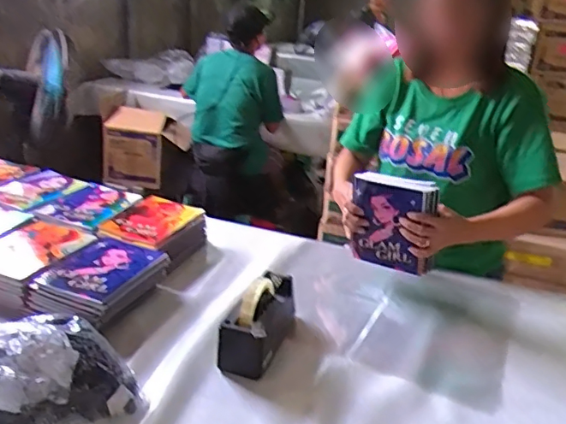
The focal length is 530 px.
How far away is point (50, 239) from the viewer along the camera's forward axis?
41.60 inches

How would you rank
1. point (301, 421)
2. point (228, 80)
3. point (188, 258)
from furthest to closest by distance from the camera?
point (228, 80)
point (188, 258)
point (301, 421)

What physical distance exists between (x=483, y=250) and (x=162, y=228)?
0.741m

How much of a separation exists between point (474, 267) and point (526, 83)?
16.93 inches

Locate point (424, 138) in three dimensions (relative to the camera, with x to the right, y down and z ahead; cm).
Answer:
(31.6, -16.6, 118.0)

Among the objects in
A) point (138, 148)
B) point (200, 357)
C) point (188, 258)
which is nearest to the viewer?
point (200, 357)

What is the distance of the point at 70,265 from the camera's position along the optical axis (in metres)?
0.974

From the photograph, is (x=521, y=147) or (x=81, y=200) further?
(x=81, y=200)

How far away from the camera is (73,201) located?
1.205 m

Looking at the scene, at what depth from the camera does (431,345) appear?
96.3cm

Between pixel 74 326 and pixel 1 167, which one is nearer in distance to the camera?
pixel 74 326

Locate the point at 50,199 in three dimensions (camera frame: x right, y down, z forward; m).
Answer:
(-0.527, -0.028, 1.197)

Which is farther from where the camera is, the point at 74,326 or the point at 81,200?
the point at 81,200

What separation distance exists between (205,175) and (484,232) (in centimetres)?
143.3

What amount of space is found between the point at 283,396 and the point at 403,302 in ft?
1.247

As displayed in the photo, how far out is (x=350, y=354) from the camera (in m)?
0.923

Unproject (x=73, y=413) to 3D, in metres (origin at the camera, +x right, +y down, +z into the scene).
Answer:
(-0.291, 0.279, 0.730)

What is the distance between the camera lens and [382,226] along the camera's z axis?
41.44 inches

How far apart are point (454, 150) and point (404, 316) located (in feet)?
1.230

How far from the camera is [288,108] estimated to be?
2535 millimetres

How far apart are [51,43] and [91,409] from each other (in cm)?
164.0

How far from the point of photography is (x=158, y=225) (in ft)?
3.780

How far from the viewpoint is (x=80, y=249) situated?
1031mm
